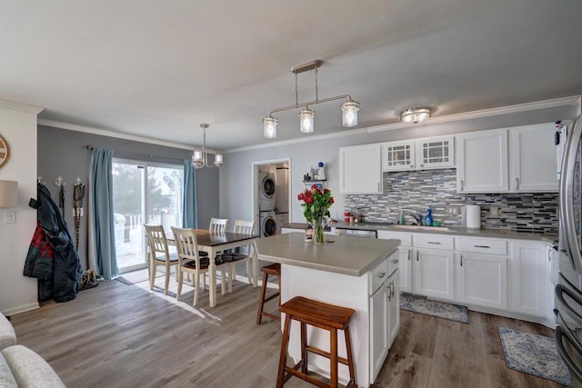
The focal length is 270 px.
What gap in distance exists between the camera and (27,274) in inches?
122

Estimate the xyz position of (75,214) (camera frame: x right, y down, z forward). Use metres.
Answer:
(-3.10, 0.30, 3.85)

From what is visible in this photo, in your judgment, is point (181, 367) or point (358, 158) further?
point (358, 158)

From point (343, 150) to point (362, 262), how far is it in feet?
9.04

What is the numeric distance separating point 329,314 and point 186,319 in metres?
1.93

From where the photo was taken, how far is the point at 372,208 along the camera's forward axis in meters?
4.17

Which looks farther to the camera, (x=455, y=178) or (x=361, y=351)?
(x=455, y=178)

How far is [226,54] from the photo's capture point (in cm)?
199

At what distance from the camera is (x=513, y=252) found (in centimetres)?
277

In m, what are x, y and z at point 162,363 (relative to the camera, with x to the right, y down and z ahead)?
(-1.02, 1.35, 2.12)

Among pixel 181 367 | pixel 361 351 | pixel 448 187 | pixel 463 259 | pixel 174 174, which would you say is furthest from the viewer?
pixel 174 174

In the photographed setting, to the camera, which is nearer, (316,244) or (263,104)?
(316,244)

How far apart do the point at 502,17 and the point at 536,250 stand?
7.47ft

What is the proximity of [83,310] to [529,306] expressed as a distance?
4837 mm

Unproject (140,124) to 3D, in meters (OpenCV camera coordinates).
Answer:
(-2.21, -1.01, 3.91)

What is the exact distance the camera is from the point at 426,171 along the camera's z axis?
370 centimetres

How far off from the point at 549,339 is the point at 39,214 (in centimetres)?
554

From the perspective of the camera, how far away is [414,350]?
2.27m

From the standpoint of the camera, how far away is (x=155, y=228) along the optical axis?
3.48 m

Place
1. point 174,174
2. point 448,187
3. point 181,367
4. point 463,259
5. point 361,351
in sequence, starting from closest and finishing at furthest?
1. point 361,351
2. point 181,367
3. point 463,259
4. point 448,187
5. point 174,174

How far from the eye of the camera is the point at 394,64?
217 centimetres

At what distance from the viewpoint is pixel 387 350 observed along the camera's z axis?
6.95 feet

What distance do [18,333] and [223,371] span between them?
7.15 ft
